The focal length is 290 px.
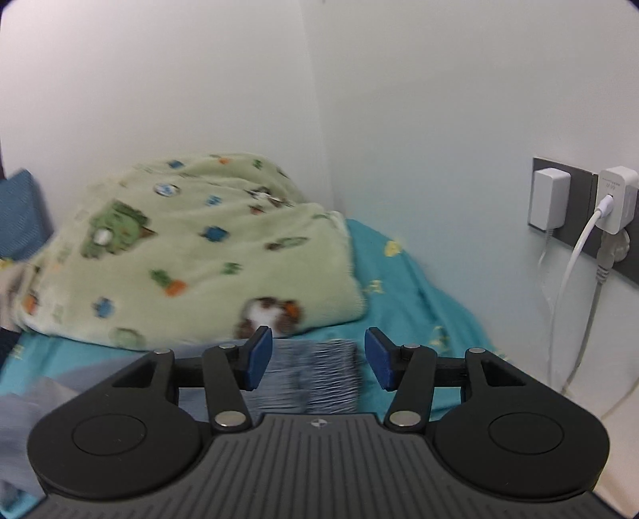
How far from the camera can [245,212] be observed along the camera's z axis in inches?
26.43

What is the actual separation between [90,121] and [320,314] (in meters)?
1.136

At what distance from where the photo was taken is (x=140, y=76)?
31.50 inches

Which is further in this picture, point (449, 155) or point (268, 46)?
point (268, 46)

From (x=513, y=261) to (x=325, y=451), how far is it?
1.234 ft

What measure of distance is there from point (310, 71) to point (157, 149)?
63.8 cm

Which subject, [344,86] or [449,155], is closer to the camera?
[449,155]

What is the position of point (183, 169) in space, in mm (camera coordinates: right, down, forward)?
(-428, -287, 843)

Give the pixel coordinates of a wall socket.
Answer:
(578, 215)

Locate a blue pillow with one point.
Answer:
(20, 215)

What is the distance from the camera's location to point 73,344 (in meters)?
0.441

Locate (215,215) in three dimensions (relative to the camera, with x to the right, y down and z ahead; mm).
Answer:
(-231, -98, 633)

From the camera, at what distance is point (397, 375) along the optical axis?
9.0 centimetres

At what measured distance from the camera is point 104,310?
17.83 inches

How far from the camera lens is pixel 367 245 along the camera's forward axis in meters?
0.709

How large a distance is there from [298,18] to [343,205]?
757 millimetres

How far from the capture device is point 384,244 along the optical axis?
0.706 meters

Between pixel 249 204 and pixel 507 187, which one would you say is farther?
pixel 249 204

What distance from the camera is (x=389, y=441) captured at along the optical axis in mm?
47
